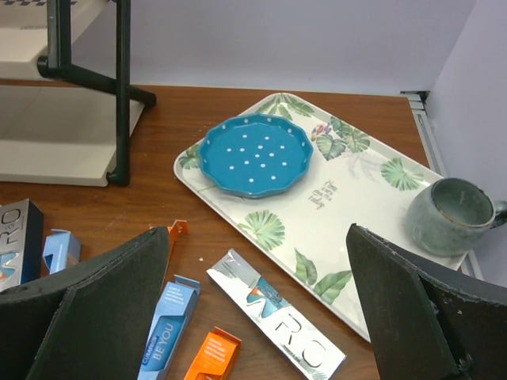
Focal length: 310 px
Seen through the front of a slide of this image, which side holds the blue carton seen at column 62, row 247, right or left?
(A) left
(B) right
A
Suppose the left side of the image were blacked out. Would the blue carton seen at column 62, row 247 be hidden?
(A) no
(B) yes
B
